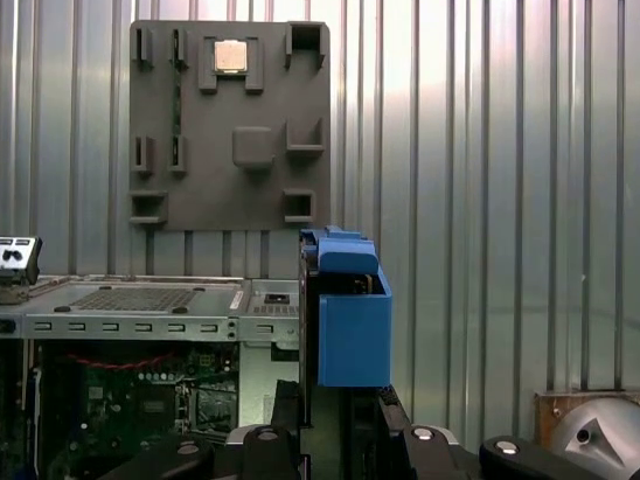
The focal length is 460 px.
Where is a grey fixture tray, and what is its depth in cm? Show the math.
Pixel: (229, 97)
Opposite edges: (230, 22), (230, 229)
Apparent span = 229 - 22 = 207 px
Actual span ≈ 21.3 cm
Distance from the camera = focal length · actual span / apparent span = 460 · 21.3 / 207 = 47.3 cm
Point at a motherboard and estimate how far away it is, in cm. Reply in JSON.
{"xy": [115, 397], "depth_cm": 45.8}
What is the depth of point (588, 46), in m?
0.51
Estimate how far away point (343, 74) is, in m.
0.49
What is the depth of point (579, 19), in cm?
51.4
